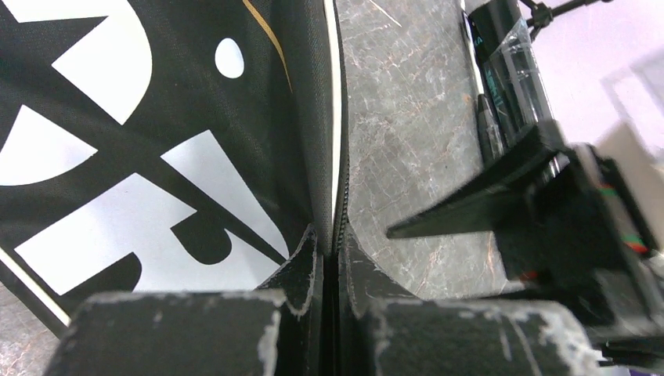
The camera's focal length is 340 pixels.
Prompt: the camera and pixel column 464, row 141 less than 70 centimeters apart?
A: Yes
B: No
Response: A: Yes

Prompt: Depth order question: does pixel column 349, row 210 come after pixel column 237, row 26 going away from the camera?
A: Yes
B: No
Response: A: Yes

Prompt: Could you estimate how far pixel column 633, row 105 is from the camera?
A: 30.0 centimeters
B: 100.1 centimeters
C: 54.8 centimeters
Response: C: 54.8 centimeters

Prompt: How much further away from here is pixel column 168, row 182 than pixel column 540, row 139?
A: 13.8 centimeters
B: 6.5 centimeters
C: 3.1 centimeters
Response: C: 3.1 centimeters

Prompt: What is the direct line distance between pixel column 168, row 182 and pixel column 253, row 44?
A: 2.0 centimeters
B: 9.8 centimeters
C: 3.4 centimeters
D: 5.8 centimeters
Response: B: 9.8 centimeters

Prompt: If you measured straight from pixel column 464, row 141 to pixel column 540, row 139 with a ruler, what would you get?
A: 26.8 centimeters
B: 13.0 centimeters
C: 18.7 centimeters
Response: A: 26.8 centimeters

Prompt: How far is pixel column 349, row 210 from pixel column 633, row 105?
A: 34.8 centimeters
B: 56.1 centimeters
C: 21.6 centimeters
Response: B: 56.1 centimeters

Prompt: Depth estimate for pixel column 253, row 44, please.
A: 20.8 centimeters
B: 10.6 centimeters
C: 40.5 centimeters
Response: A: 20.8 centimeters

